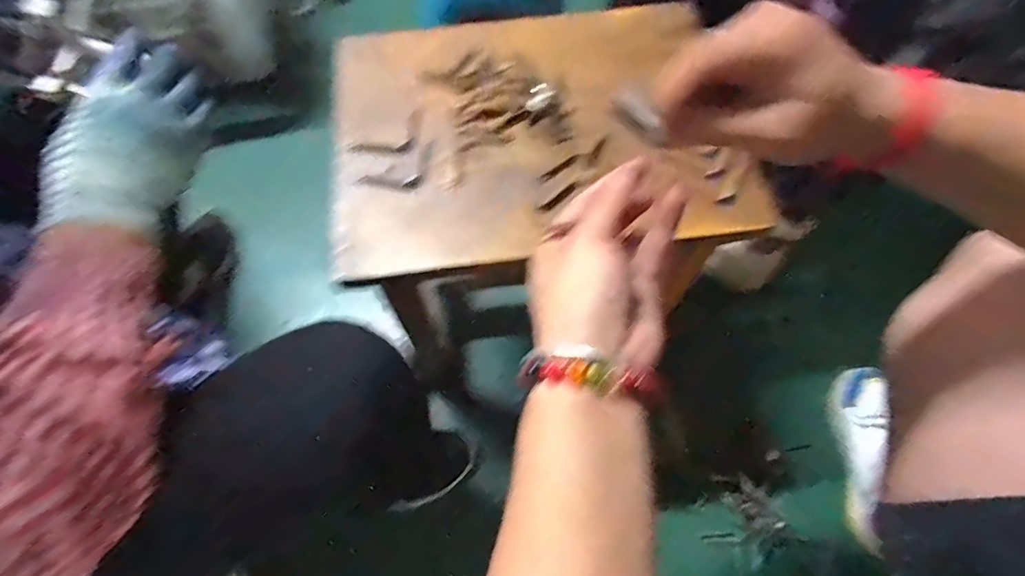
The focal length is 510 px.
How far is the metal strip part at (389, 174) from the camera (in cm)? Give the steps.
Opposite edges: (356, 180), (424, 180)
Real size ≈ 6.3 cm
Apparent size = 424 − 356 = 68 px
Depth = focal length × real size / apparent size = 510 × 6.3 / 68 = 47.2 cm
